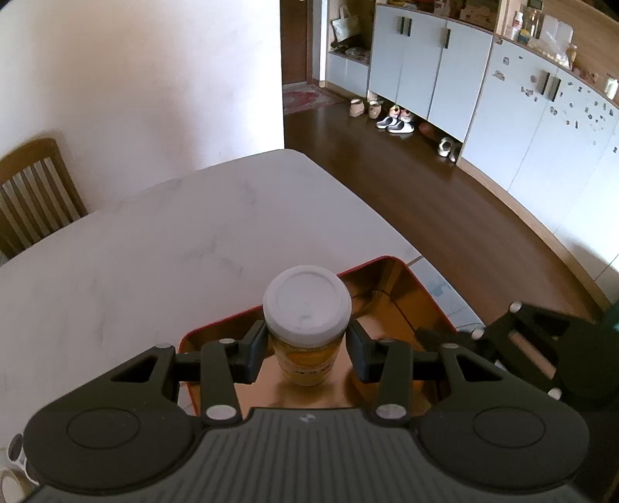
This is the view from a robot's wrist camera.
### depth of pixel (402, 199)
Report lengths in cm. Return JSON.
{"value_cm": 154}

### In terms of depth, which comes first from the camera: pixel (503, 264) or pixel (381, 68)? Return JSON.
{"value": "pixel (503, 264)"}

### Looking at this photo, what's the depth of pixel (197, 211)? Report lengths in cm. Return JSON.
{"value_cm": 35}

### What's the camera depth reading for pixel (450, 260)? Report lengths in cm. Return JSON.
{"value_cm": 127}

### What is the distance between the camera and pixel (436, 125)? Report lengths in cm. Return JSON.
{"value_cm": 175}

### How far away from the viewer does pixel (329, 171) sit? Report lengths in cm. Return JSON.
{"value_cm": 167}

